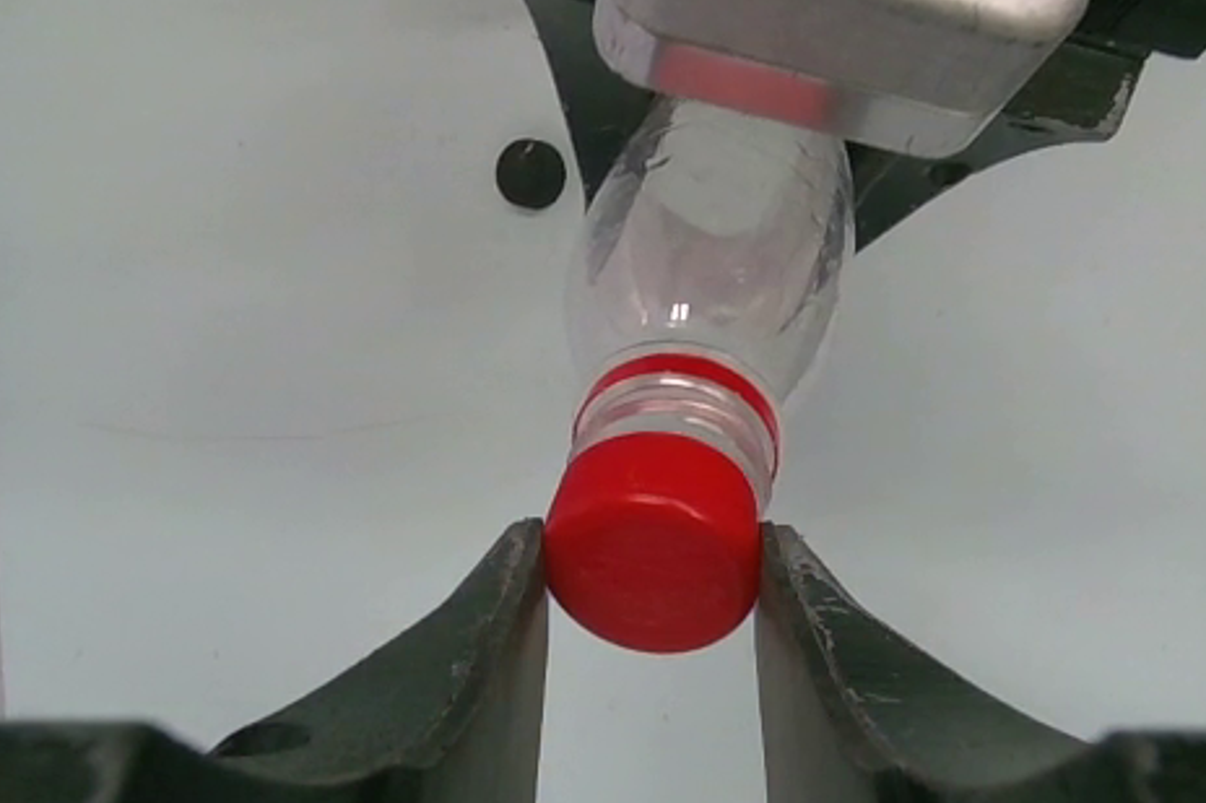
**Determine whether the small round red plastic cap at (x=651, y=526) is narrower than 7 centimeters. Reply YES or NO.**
YES.

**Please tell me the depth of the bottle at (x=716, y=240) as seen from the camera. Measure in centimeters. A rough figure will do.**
17 centimeters.

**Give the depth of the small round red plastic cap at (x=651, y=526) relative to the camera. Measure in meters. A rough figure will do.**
0.13 meters.

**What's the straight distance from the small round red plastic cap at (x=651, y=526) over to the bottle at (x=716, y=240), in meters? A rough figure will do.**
0.06 meters.

